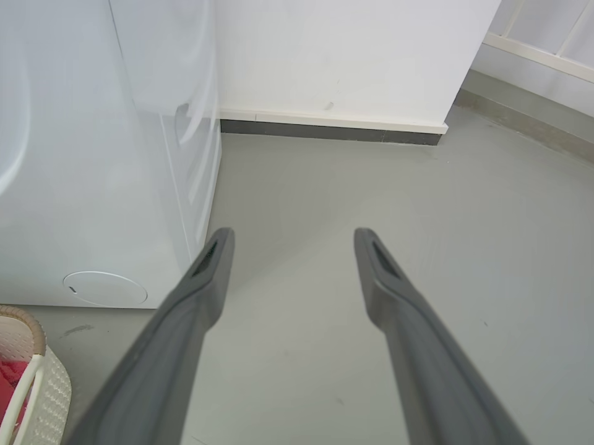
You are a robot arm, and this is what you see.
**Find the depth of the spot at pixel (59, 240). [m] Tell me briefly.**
Looks like 0.348 metres.

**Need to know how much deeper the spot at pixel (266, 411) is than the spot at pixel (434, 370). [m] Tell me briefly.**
About 0.373 metres further away.

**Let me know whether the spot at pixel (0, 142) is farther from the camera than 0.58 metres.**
no

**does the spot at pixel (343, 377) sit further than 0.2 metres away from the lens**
yes

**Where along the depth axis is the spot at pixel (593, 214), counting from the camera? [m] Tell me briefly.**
0.842 metres, roughly.

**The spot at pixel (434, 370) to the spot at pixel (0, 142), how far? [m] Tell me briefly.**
Roughly 0.385 metres.

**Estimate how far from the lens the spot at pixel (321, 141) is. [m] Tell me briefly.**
That's 0.948 metres.

